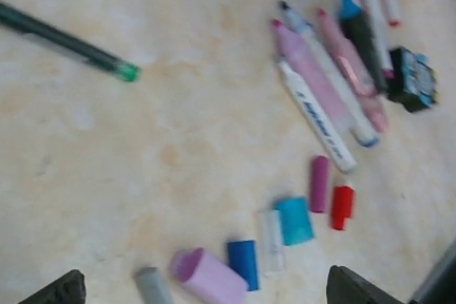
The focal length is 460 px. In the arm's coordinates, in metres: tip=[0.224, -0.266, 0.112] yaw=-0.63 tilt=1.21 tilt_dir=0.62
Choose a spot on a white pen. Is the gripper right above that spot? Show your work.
White pen: pixel (334, 143)
Going straight down, the gripper lands at: (84, 293)
Error right in the image ≈ 0.189 m
Error up in the image ≈ 0.121 m
Image right, in the arm's axes = (cos(yaw), sin(yaw)) = (cos(-0.63), sin(-0.63)) = (0.808, -0.589)
Image up, in the arm's axes = (-sin(yaw), cos(yaw)) = (0.589, 0.808)
Move = error right × image right + error up × image up = 0.189 × (0.808, -0.589) + 0.121 × (0.589, 0.808) = (0.224, -0.014) m
Goal = tip + move = (0.224, -0.266) + (0.224, -0.014) = (0.448, -0.280) m
Length of the move = √(0.224² + (-0.014)²) = 0.224 m
Lined up (within 0.02 m)? 0.224 ≥ 0.02, so no
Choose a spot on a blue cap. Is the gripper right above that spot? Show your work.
Blue cap: pixel (292, 206)
Going straight down, the gripper lands at: (84, 293)
Error right in the image ≈ 0.137 m
Error up in the image ≈ 0.063 m
Image right, in the arm's axes = (cos(yaw), sin(yaw)) = (cos(-0.63), sin(-0.63)) = (0.808, -0.589)
Image up, in the arm's axes = (-sin(yaw), cos(yaw)) = (0.589, 0.808)
Move = error right × image right + error up × image up = 0.137 × (0.808, -0.589) + 0.063 × (0.589, 0.808) = (0.148, -0.030) m
Goal = tip + move = (0.224, -0.266) + (0.148, -0.030) = (0.372, -0.296) m
Length of the move = √(0.148² + (-0.030)²) = 0.151 m
Lined up (within 0.02 m)? 0.151 ≥ 0.02, so no
